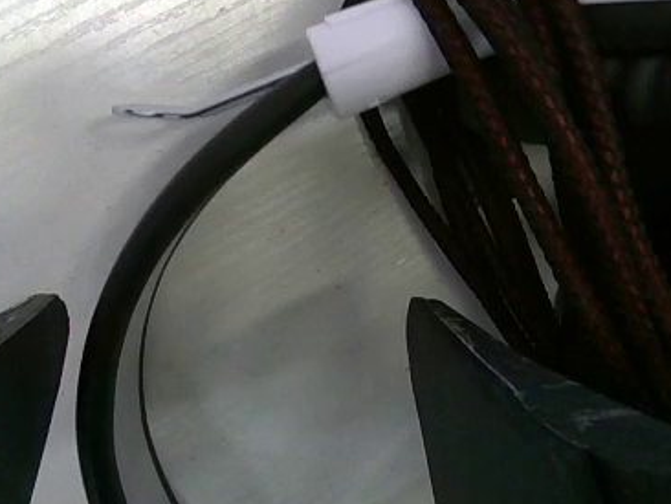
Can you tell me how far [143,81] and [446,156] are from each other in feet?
0.23

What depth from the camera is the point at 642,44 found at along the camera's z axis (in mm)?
109

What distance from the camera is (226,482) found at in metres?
0.19

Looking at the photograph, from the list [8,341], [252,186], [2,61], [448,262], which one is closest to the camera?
[8,341]

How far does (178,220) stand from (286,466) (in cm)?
8.7

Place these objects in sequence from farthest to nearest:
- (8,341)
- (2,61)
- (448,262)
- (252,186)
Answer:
(448,262)
(252,186)
(2,61)
(8,341)

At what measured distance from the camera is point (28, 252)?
0.16 meters

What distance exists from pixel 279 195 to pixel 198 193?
4.4 cm

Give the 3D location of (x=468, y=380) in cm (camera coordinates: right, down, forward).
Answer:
(2.0, 1.9, 11.0)

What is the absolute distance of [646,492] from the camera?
0.201 ft

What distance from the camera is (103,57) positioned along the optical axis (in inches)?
6.06

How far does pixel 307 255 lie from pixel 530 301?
5.6cm

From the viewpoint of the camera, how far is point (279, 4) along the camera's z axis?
6.48 inches

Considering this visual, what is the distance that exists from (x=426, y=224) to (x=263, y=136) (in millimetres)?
67

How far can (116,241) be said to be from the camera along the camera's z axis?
164mm

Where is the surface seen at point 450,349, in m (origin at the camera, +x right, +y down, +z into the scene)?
(0.019, 0.016, 0.121)

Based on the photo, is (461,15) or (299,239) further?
(299,239)

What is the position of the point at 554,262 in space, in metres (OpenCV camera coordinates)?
(0.035, 0.002, 0.120)

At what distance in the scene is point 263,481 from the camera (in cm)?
18.9

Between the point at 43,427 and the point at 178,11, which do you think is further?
the point at 178,11

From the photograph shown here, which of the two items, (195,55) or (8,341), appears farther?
(195,55)

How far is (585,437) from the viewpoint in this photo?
81 mm

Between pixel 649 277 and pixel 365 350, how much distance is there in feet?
0.29
